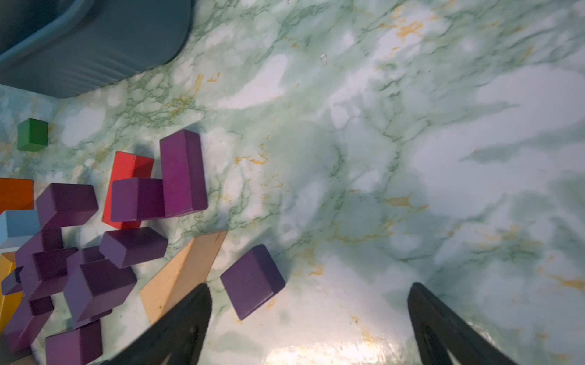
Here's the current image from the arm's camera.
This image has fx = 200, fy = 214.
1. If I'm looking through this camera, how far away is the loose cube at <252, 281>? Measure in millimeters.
roughly 124 mm
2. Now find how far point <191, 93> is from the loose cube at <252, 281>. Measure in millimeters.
roughly 153 mm
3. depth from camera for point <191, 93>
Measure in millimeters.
roughly 176 mm
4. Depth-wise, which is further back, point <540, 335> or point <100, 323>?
point <100, 323>
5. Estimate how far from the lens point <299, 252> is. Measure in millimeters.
roughly 132 mm
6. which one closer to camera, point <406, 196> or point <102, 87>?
point <406, 196>
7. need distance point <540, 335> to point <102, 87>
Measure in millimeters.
roughly 377 mm
